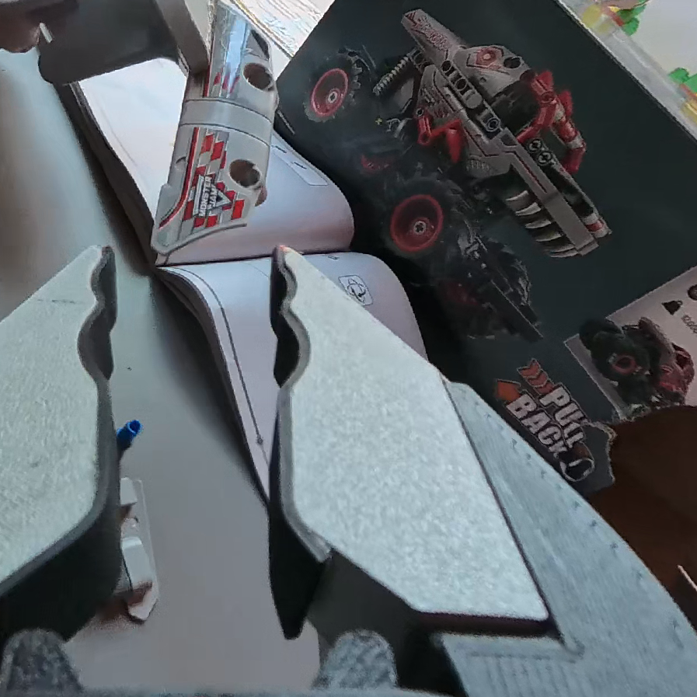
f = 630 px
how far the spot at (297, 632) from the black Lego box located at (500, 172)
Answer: 209 mm
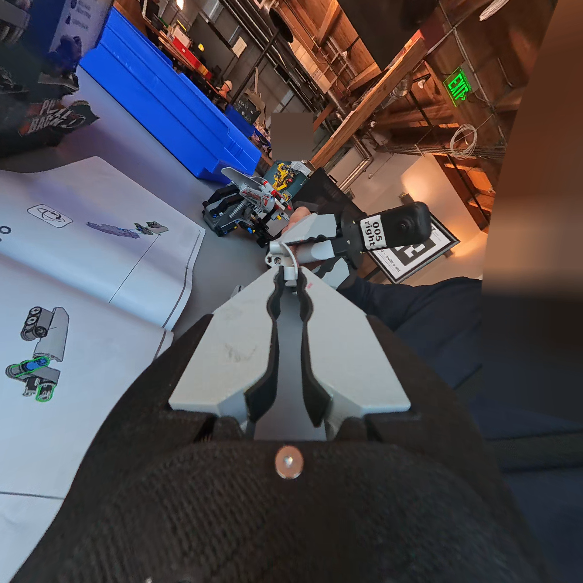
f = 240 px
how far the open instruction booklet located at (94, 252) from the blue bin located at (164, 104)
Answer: 385 mm
